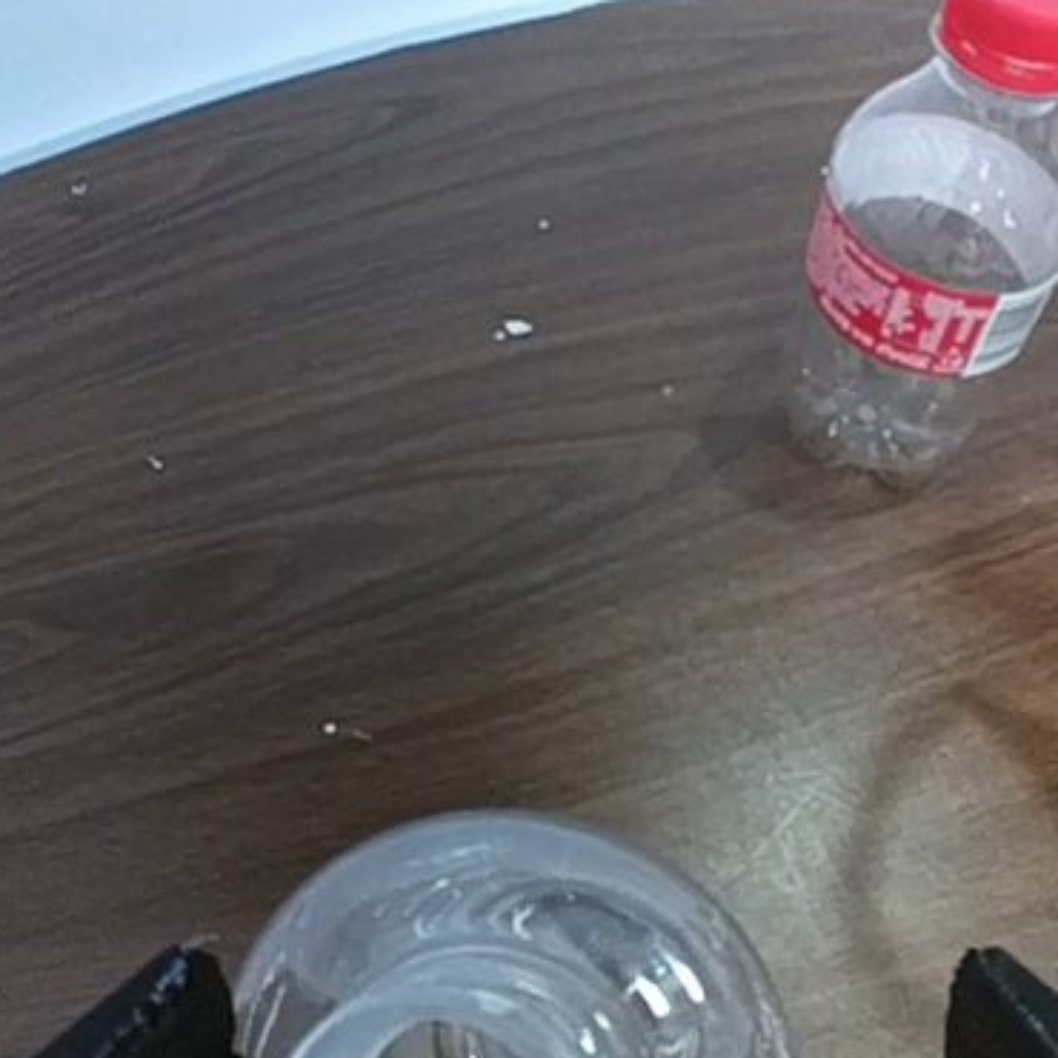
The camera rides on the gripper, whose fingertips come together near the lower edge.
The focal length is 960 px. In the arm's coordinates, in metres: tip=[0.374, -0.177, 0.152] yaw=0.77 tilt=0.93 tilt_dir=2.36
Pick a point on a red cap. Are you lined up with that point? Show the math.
Red cap: pixel (1022, 12)
Spot straight below the gripper: (603, 1004)
Error right in the image: about 0.080 m
Error up in the image: about 0.153 m
Image right, in the arm's axes = (cos(yaw), sin(yaw)) = (cos(0.77), sin(0.77)) = (0.718, 0.696)
Image up, in the arm's axes = (-sin(yaw), cos(yaw)) = (-0.696, 0.718)
Move = error right * image right + error up * image up = 0.080 * (0.718, 0.696) + 0.153 * (-0.696, 0.718) = (-0.049, 0.166) m
Target = tip + move = (0.374, -0.177) + (-0.049, 0.166) = (0.325, -0.011) m
Distance to move = sqrt((-0.049)^2 + 0.166^2) = 0.173 m
Lined up (within 0.02 m)? 0.173 >= 0.02, so no
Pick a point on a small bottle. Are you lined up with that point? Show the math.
Small bottle: pixel (945, 233)
Spot straight below the gripper: (603, 1004)
Error right in the image: about 0.074 m
Error up in the image: about 0.144 m
Image right, in the arm's axes = (cos(yaw), sin(yaw)) = (cos(0.77), sin(0.77)) = (0.718, 0.696)
Image up, in the arm's axes = (-sin(yaw), cos(yaw)) = (-0.696, 0.718)
Move = error right * image right + error up * image up = 0.074 * (0.718, 0.696) + 0.144 * (-0.696, 0.718) = (-0.047, 0.155) m
Target = tip + move = (0.374, -0.177) + (-0.047, 0.155) = (0.327, -0.022) m
Distance to move = sqrt((-0.047)^2 + 0.155^2) = 0.162 m
Lined up (within 0.02 m)? 0.162 >= 0.02, so no
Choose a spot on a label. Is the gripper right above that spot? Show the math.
Label: pixel (927, 327)
Spot straight below the gripper: (603, 1004)
Error right in the image: about 0.076 m
Error up in the image: about 0.139 m
Image right, in the arm's axes = (cos(yaw), sin(yaw)) = (cos(0.77), sin(0.77)) = (0.718, 0.696)
Image up, in the arm's axes = (-sin(yaw), cos(yaw)) = (-0.696, 0.718)
Move = error right * image right + error up * image up = 0.076 * (0.718, 0.696) + 0.139 * (-0.696, 0.718) = (-0.042, 0.153) m
Target = tip + move = (0.374, -0.177) + (-0.042, 0.153) = (0.332, -0.024) m
Distance to move = sqrt((-0.042)^2 + 0.153^2) = 0.159 m
Lined up (within 0.02 m)? 0.159 >= 0.02, so no
